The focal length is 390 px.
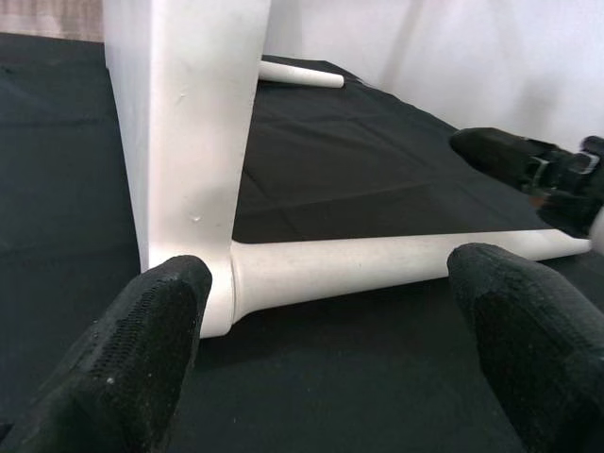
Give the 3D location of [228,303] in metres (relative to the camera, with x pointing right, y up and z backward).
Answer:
(-0.038, -0.037, -0.195)

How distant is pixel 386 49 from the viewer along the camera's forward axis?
80.2 cm

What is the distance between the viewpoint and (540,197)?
274 mm

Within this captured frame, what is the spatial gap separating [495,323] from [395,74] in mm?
813

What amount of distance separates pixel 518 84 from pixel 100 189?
2.124 ft

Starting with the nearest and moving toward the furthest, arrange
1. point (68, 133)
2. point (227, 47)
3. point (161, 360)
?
1. point (161, 360)
2. point (227, 47)
3. point (68, 133)

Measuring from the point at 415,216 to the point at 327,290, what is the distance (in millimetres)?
213

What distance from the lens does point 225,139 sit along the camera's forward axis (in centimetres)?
15.2

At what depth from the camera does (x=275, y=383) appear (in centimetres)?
20.2

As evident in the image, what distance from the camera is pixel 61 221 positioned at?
0.836 feet

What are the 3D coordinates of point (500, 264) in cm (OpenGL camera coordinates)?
(4.2, -0.7, -8.2)

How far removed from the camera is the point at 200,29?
12.8 centimetres

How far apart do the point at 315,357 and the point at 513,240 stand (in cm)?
18.3

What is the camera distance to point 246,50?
0.137m

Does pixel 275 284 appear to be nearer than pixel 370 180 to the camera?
Yes

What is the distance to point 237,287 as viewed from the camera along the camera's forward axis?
7.83 inches

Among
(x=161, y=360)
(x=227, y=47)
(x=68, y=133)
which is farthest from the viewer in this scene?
(x=68, y=133)

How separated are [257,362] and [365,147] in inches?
15.82

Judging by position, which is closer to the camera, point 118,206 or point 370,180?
point 118,206

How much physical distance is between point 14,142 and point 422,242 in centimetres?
33.7

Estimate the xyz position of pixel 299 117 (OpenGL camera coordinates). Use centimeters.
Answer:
(-0.7, 17.5, -59.4)

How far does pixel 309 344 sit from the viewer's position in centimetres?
22.6
